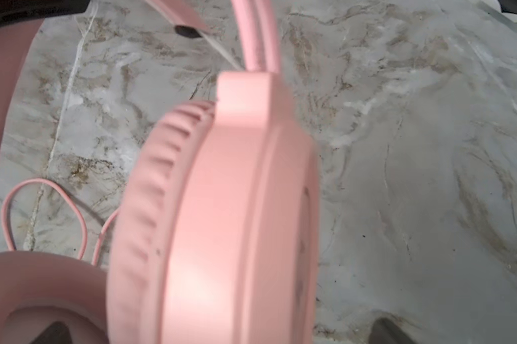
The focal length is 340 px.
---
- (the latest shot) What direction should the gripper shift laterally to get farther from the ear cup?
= right
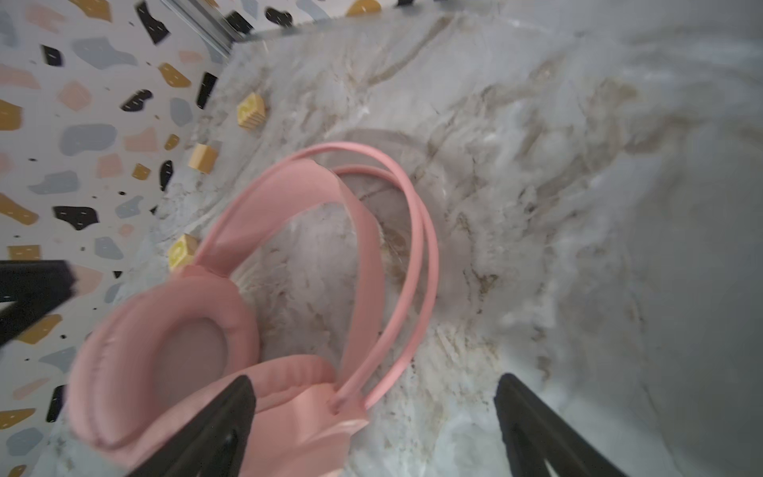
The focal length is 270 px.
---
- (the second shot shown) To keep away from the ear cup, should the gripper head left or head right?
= right
